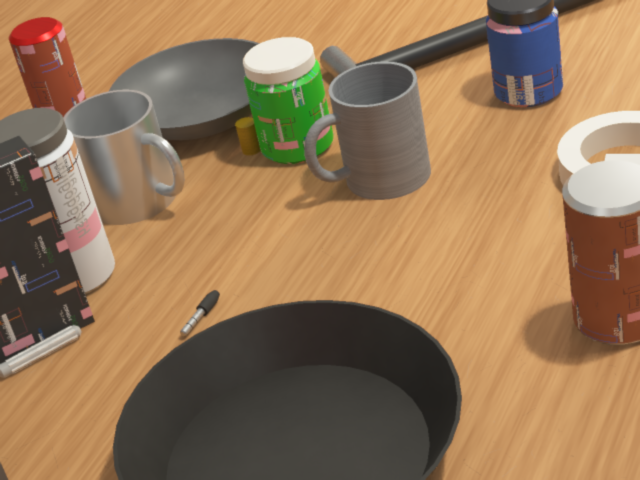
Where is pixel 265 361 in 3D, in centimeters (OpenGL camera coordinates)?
(-4.1, -9.1, -99.1)

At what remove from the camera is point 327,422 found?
93.7 centimetres

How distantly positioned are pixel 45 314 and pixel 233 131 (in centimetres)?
32.5

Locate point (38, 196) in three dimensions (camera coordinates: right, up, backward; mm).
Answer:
(-216, 33, -1012)

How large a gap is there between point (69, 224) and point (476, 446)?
39.2 centimetres

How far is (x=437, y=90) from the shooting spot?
51.12 inches

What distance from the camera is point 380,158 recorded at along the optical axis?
44.67 inches

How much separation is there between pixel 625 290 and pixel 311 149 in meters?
0.325

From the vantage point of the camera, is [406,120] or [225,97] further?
[225,97]

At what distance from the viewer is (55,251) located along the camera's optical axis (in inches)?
40.98

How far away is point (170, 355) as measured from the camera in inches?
37.99

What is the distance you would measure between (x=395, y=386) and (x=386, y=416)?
31 mm

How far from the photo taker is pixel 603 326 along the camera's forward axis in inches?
37.14

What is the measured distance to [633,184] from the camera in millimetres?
902

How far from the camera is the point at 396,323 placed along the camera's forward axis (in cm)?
95.5

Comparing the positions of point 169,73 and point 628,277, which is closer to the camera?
point 628,277

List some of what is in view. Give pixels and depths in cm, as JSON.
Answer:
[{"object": "cap", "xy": [248, 136], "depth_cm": 124.9}]

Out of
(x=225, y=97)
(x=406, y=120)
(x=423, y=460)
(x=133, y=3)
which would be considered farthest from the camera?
(x=133, y=3)
